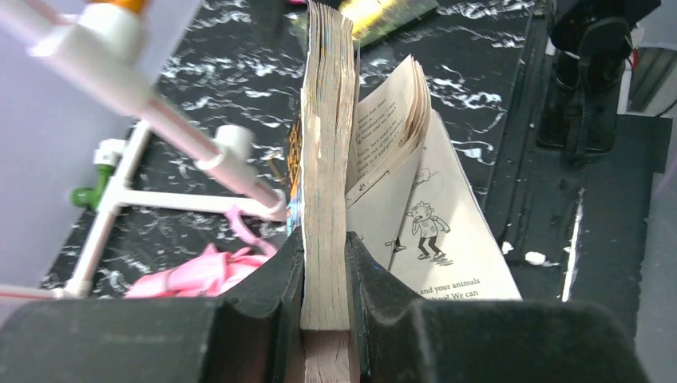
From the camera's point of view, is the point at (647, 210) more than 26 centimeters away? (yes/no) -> Yes
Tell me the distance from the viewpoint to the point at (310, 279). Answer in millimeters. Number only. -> 110
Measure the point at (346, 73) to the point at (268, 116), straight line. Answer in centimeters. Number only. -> 45.5
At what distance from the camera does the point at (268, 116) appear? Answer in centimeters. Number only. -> 57.7
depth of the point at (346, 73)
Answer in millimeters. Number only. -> 144
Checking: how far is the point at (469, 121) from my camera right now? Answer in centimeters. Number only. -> 43.8
